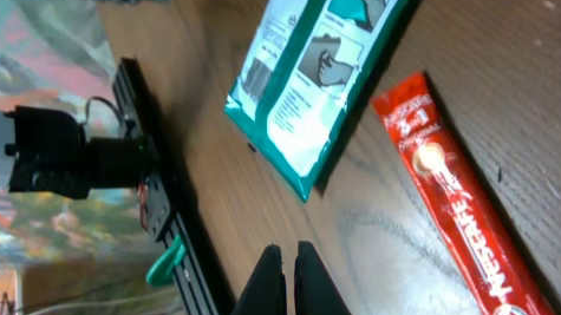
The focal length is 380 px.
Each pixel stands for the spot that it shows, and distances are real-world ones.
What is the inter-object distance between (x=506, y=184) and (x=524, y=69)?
0.189ft

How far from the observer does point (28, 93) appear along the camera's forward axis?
0.95m

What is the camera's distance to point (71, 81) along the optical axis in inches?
38.45

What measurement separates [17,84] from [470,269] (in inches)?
41.69

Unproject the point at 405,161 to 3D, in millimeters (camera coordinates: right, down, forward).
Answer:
(73, 2, 223)

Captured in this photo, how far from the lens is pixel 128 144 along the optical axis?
1.491 ft

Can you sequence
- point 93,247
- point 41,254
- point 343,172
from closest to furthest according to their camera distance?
point 343,172, point 41,254, point 93,247

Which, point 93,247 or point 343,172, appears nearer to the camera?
point 343,172

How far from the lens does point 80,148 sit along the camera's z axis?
0.41 meters

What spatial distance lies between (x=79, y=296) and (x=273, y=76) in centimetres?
148.0

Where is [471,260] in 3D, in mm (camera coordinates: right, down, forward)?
(96, 52, 194)

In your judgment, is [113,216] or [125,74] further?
[113,216]

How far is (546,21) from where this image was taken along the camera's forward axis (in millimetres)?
176

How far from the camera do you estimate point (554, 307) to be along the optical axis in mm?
175

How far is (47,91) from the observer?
968 mm

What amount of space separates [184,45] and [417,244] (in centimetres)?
36.2

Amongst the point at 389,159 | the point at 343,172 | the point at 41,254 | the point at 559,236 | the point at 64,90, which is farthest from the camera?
the point at 41,254

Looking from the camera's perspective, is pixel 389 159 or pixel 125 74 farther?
pixel 125 74

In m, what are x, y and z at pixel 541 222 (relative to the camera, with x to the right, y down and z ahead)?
(0.122, 0.030, 0.179)

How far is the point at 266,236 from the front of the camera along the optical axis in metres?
0.34

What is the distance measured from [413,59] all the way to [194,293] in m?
0.31

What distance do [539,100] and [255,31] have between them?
24.4cm

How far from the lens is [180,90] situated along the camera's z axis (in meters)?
0.47
